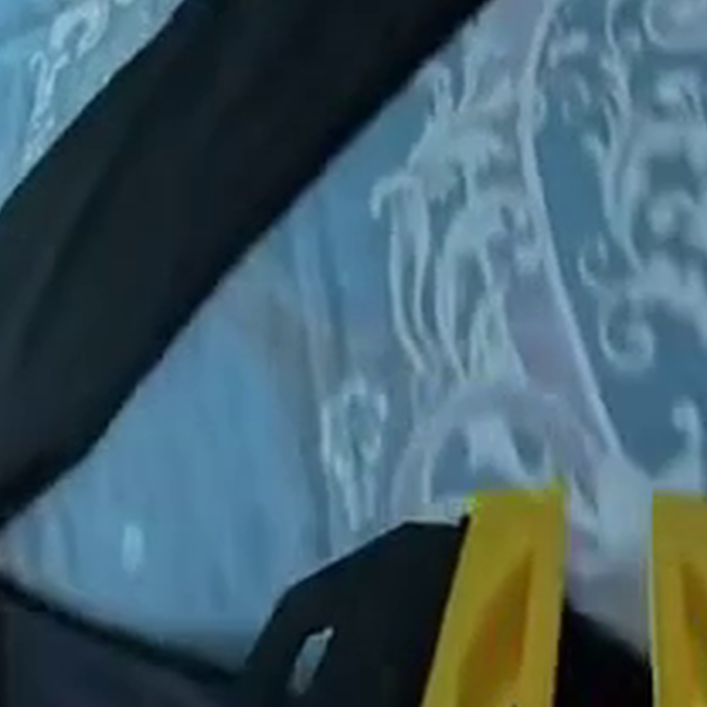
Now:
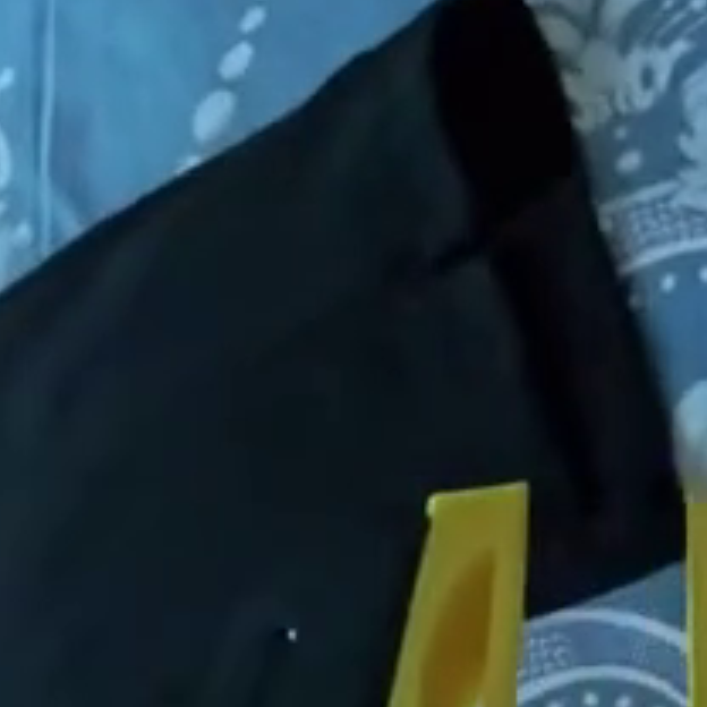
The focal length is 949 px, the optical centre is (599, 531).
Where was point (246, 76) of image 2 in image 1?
out of view
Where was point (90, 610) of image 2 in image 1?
[303, 73]
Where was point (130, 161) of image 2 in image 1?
out of view
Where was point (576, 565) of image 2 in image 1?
out of view
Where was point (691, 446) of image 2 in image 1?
out of view
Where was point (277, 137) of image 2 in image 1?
out of view
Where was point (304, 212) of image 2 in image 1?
out of view
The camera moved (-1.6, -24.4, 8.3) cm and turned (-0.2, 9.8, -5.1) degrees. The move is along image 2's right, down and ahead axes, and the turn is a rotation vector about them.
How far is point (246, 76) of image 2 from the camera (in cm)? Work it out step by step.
Match in image 1: out of view, so can't triangulate
Depth by eye ~ 28.2 cm
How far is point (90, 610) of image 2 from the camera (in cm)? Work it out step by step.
Match in image 1: (303, 73)
Lens distortion: too large to triangulate
Depth by eye ~ 27.5 cm
